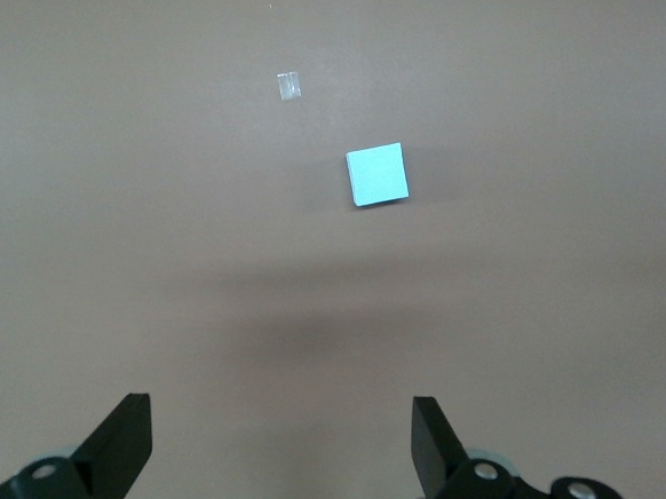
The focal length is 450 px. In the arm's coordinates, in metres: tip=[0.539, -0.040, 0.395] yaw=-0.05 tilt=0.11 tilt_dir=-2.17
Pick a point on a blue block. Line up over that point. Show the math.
Blue block: at (374, 168)
Where the gripper would land: (321, 228)
Gap right in the image ~ 0.064 m
Gap up in the image ~ 0.074 m
Image right, in the arm's axes = (cos(yaw), sin(yaw)) = (cos(-0.05), sin(-0.05)) = (0.999, -0.050)
Image up, in the arm's axes = (-sin(yaw), cos(yaw)) = (0.050, 0.999)
Move = gap right * image right + gap up * image up = 0.064 * (0.999, -0.050) + 0.074 * (0.050, 0.999) = (0.068, 0.071) m
New position = tip + move = (0.539, -0.040) + (0.068, 0.071) = (0.607, 0.031) m
Length of the move = sqrt(0.068**2 + 0.071**2) = 0.098 m
Lined up already (within 0.02 m)? 0.098 >= 0.02, so no
